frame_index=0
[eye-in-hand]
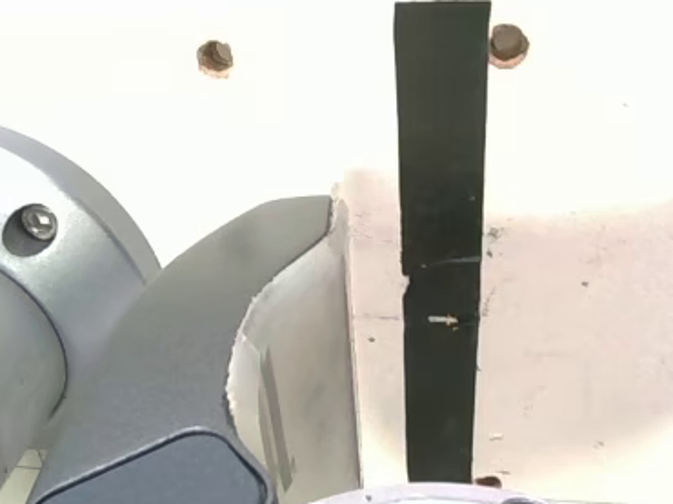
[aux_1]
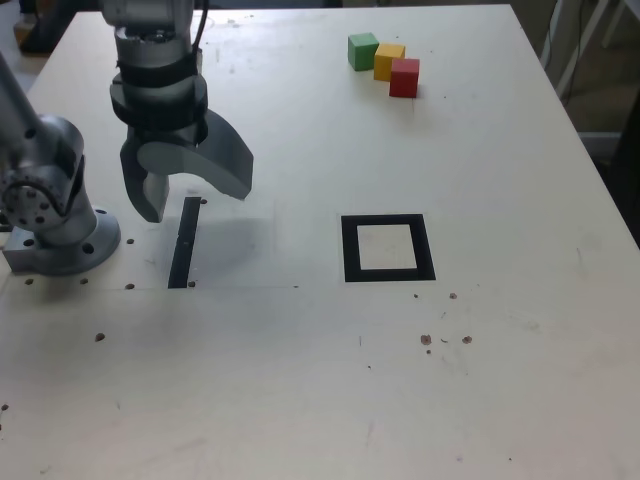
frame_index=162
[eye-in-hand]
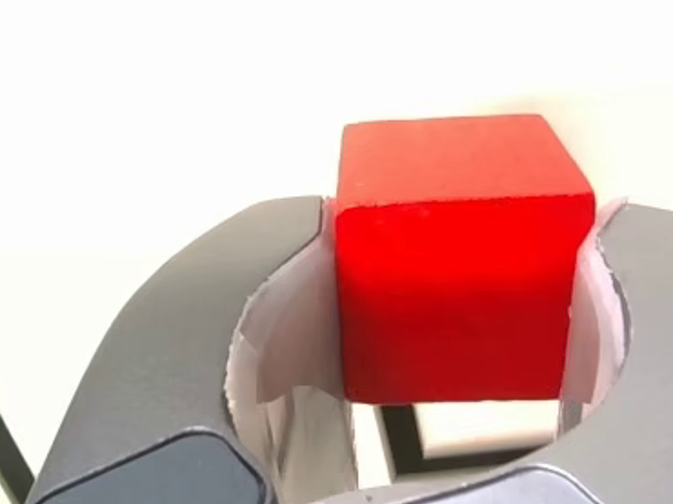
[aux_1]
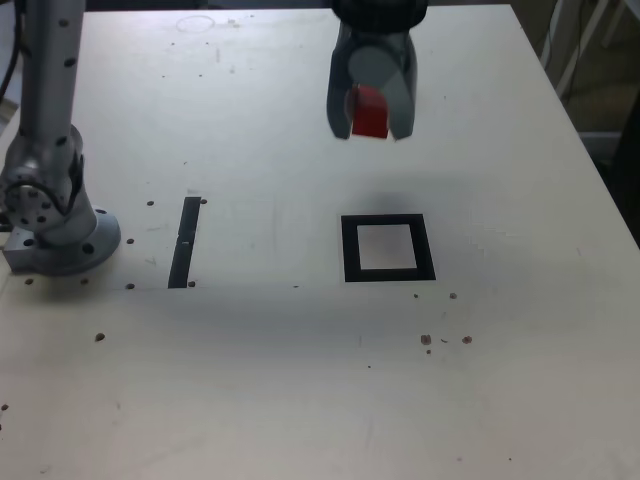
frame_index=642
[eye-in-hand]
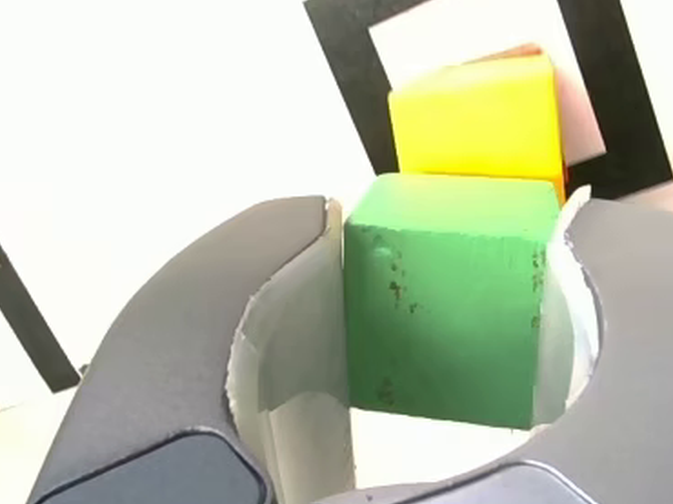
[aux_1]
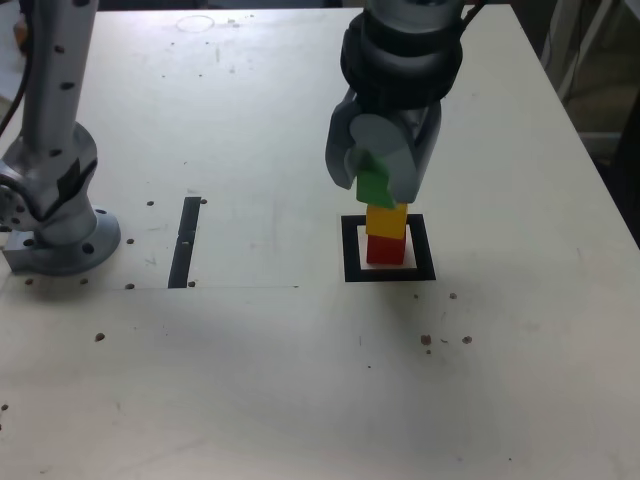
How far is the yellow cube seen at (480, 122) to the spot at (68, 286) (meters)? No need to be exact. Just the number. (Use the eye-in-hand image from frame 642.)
0.21
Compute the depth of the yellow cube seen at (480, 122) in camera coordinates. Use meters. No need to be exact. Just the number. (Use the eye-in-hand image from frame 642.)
0.17
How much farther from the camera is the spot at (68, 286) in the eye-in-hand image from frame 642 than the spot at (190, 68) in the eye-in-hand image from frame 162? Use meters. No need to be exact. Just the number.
0.07
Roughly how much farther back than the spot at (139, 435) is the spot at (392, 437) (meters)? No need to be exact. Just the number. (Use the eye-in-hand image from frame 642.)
0.23
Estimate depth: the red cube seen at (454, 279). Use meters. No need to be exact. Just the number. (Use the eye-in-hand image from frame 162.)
0.11
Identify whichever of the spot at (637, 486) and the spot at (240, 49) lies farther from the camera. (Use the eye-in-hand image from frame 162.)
spot at (240, 49)
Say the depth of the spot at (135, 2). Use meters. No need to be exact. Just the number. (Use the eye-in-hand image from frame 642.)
0.27
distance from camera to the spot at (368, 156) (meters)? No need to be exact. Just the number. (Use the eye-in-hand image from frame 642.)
0.26
